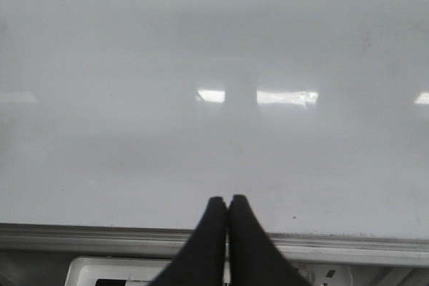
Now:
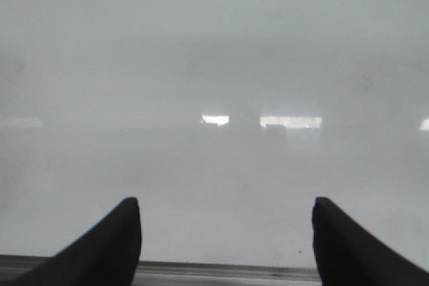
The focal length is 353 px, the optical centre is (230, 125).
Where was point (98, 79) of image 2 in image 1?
[88, 53]
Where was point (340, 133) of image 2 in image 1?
[338, 102]
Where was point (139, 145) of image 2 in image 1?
[134, 121]
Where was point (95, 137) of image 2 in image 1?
[88, 114]
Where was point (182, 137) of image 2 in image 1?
[178, 111]
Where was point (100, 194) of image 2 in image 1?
[97, 171]
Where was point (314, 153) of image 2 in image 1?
[312, 123]
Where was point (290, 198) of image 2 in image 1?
[288, 168]
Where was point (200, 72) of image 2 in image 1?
[194, 43]
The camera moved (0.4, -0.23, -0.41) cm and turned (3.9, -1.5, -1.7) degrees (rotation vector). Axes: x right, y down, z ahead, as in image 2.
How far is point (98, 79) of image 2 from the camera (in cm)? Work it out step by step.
Same point in image 1: (88, 53)
Lens distortion: small
With the camera's turn undone = (88, 53) rotated by (-3.9, 1.5, 1.7) degrees = (102, 74)
Shift in y = 74 - 79 = -5 px, too small to triangulate
Depth ≈ 23.6 cm
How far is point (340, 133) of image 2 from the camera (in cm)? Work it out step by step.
Same point in image 1: (338, 102)
Lens distortion: small
With the camera's turn undone = (338, 102) rotated by (-3.9, 1.5, 1.7) degrees = (348, 129)
Shift in x = 348 - 340 = 8 px, too small to triangulate
Depth ≈ 23.3 cm
